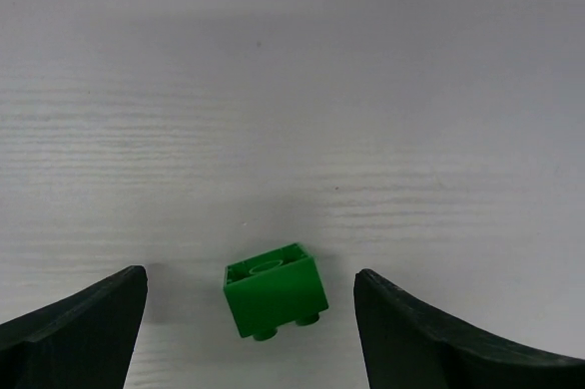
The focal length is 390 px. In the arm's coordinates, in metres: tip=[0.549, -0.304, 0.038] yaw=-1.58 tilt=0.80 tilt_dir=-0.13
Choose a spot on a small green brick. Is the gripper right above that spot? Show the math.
Small green brick: pixel (276, 290)
Spot straight below the gripper: (247, 275)
Error right in the picture: about 0.007 m
Error up in the picture: about 0.000 m
Picture right, in the arm's axes = (cos(yaw), sin(yaw)) = (cos(-1.58), sin(-1.58)) = (-0.009, -1.000)
Picture up, in the arm's axes = (-sin(yaw), cos(yaw)) = (1.000, -0.009)
Move = error right * picture right + error up * picture up = 0.007 * (-0.009, -1.000) + 0.000 * (1.000, -0.009) = (0.000, -0.007) m
Goal = tip + move = (0.549, -0.304) + (0.000, -0.007) = (0.549, -0.311) m
Distance to move = sqrt(0.000^2 + (-0.007)^2) = 0.007 m
Lined up (within 0.02 m)? 0.007 < 0.02, so yes
